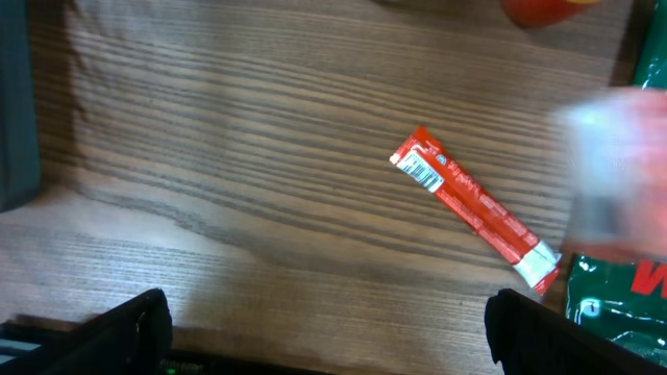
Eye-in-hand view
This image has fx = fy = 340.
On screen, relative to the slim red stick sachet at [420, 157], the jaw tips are lower.
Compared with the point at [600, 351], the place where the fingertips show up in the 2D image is higher.
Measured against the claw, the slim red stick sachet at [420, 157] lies right.
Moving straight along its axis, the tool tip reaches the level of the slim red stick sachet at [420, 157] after 6 inches.
